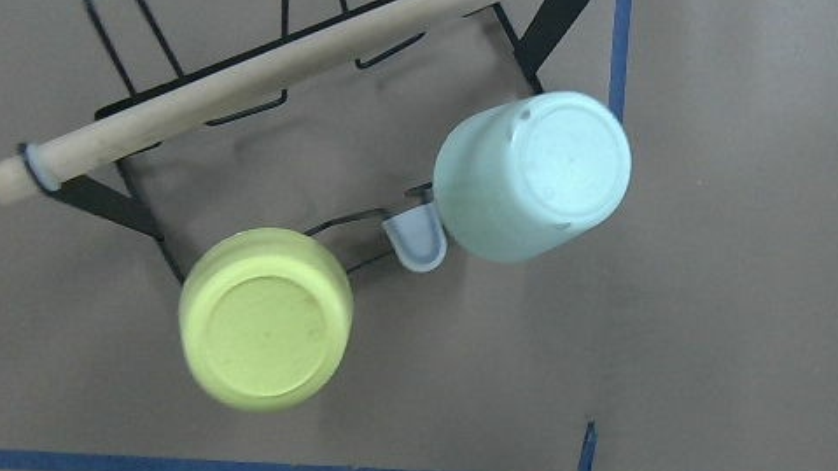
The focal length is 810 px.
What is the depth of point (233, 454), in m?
0.442
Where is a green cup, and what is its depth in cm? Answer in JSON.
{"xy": [532, 177], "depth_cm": 33.4}
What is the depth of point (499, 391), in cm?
47.5
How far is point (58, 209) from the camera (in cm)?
43.2
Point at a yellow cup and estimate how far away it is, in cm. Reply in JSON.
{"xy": [266, 316], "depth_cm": 29.6}
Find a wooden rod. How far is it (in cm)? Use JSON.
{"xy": [314, 51], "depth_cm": 29.2}
